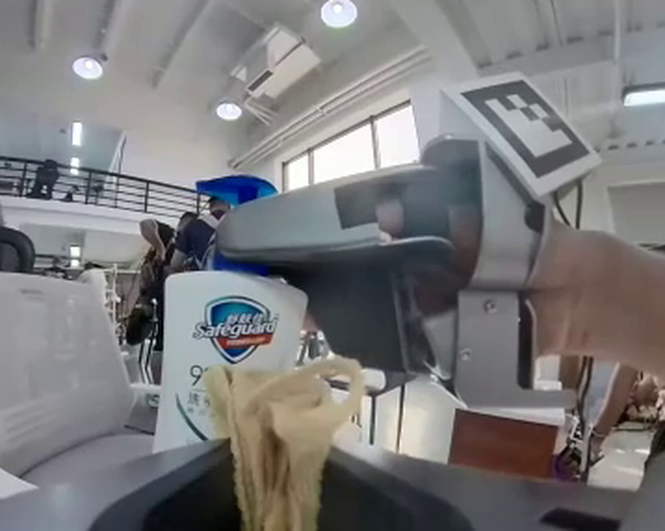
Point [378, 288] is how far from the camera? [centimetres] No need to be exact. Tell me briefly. Seen from the camera, point [378, 288] lies at a depth of 15 cm.
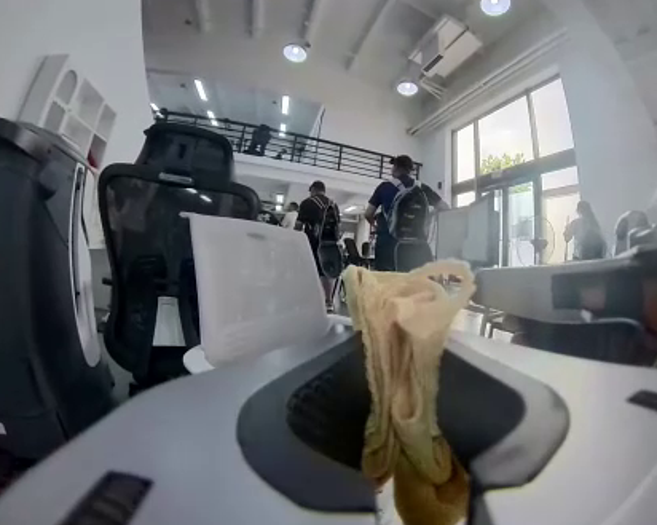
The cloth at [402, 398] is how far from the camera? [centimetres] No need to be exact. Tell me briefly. Seen from the camera, the cloth at [402, 398] lies at a depth of 9 cm.
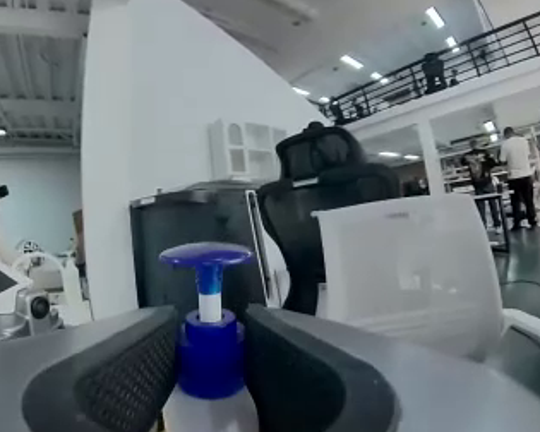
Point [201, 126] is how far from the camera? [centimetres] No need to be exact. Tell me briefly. Seen from the camera, point [201, 126] lies at a depth of 241 cm.
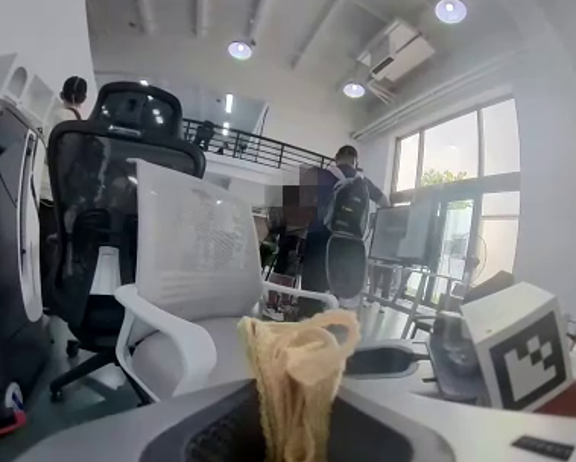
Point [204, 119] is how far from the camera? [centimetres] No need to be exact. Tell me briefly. Seen from the camera, point [204, 119] lies at a depth of 554 cm.
